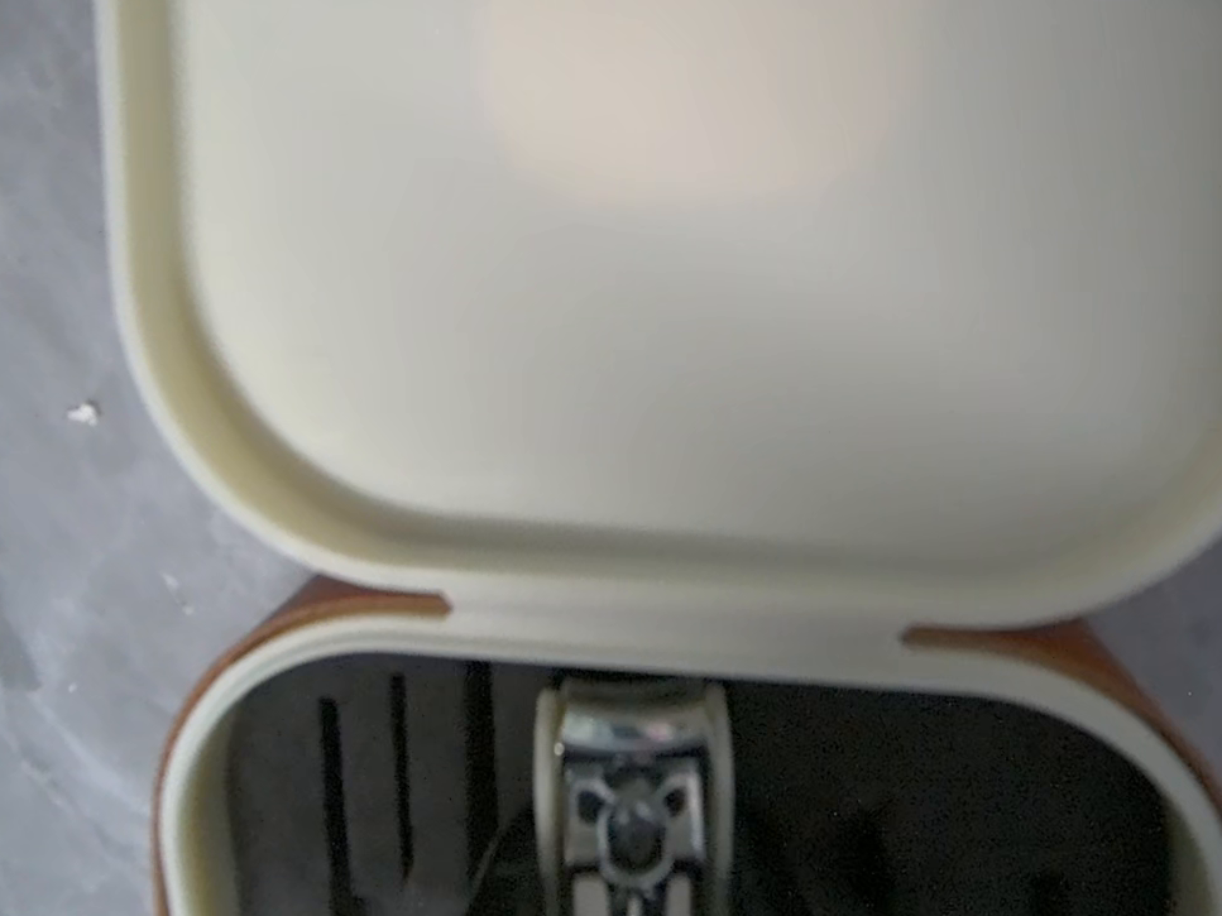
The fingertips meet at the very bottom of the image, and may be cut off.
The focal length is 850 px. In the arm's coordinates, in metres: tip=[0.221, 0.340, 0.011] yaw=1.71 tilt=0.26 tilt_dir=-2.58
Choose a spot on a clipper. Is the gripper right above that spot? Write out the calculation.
Clipper: pixel (632, 825)
Where the gripper would land: (598, 876)
Gap right in the picture ≈ 0.004 m
Gap up in the picture ≈ 0.018 m
Picture right, in the arm's axes = (cos(yaw), sin(yaw)) = (cos(1.71), sin(1.71)) = (-0.139, 0.990)
Picture up, in the arm's axes = (-sin(yaw), cos(yaw)) = (-0.990, -0.139)
Move = gap right × picture right + gap up × picture up = 0.004 × (-0.139, 0.990) + 0.018 × (-0.990, -0.139) = (-0.018, 0.001) m
Target = tip + move = (0.221, 0.340) + (-0.018, 0.001) = (0.203, 0.341) m
Length of the move = √((-0.018)² + 0.001²) = 0.018 m
Lined up (within 0.02 m)? 0.018 < 0.02, so yes
